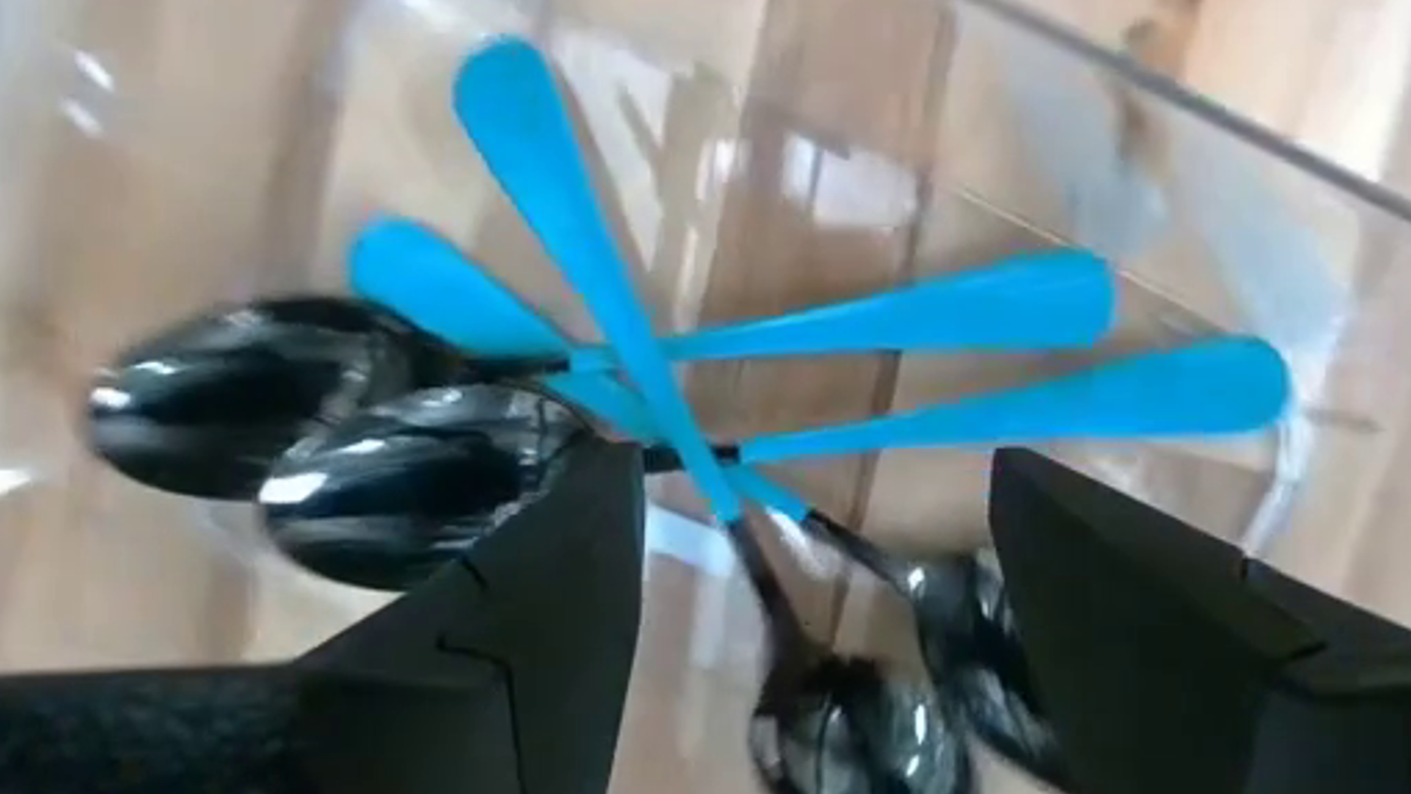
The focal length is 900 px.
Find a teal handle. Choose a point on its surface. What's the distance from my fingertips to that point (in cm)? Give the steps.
Where the fingertips would meet: pixel (843, 476), depth ≈ 10.9 cm
Teal handle: pixel (507, 95), depth ≈ 18.6 cm
Forward = object depth - fingertip depth = 18.6 - 10.9 = 7.7 cm
Right of the fingertips ≈ -6.2 cm
Down from the fingertips ≈ -6.6 cm
Total distance = sqrt(forward^2 + right^2 + down^2) = sqrt(7.7^2 + (-6.2)^2 + (-6.6)^2) = 11.9 cm
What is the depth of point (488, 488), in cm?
17.3
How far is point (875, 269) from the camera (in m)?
0.18
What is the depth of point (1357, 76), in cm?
17.8
